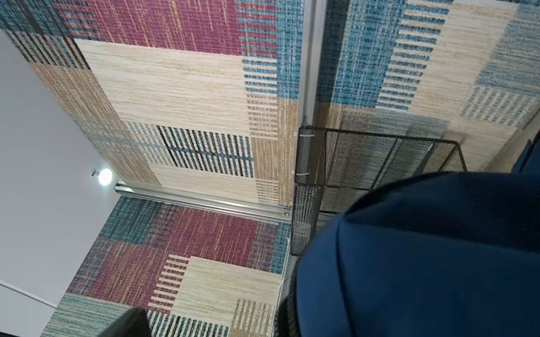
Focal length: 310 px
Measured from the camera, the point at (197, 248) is 35.9 in away.
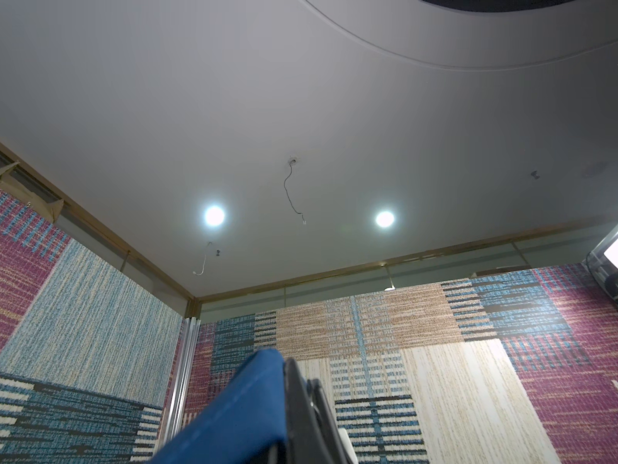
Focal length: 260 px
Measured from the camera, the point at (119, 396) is 20.3 in away.
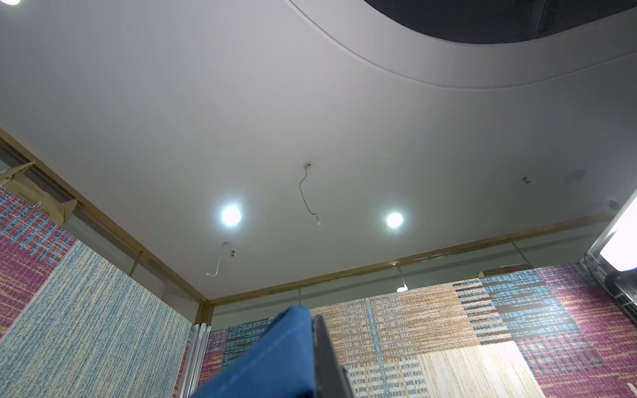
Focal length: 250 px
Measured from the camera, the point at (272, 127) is 60.9 in away.
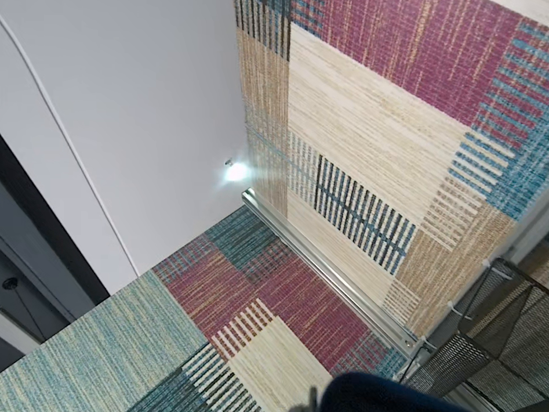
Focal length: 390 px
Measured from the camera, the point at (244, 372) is 31.7 in away.
